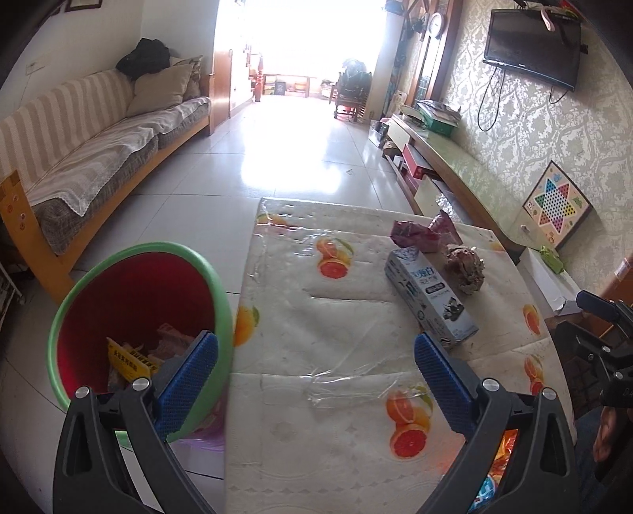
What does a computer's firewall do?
It monitors network traffic and blocks connections that its rules don't allow.
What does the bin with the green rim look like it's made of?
Plastic
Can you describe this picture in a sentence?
A two-jawed gripper is held over a covered table with a small box and crumpled wrappers on it, beside a green-rimmed bin in a bright living room.
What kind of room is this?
A living room
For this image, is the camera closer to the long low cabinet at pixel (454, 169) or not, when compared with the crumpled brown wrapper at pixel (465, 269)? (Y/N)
N
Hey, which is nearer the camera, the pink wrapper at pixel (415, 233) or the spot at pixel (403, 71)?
The nearer one is the pink wrapper at pixel (415, 233).
